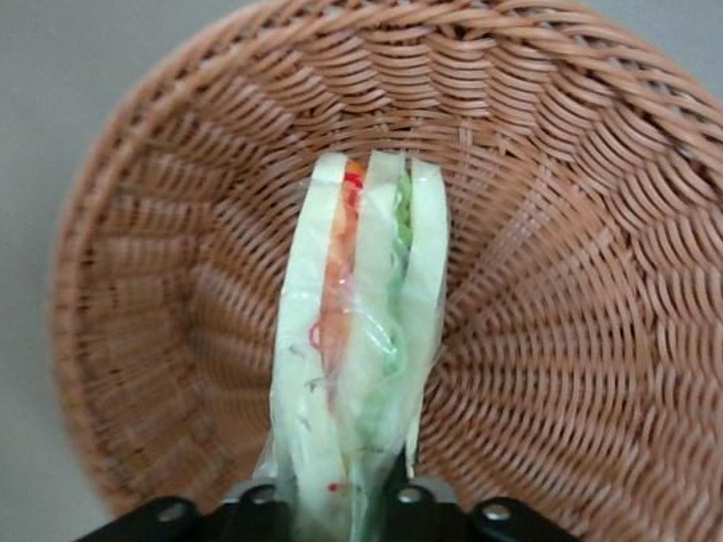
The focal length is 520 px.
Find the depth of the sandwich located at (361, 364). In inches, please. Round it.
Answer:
5 in
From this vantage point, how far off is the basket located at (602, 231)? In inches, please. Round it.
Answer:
8 in
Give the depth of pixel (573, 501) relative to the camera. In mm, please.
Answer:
230 mm
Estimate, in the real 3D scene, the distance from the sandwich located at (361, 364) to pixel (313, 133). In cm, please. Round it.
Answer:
13 cm
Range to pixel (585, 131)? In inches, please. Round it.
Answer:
7 in
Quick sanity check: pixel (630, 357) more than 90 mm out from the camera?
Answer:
yes
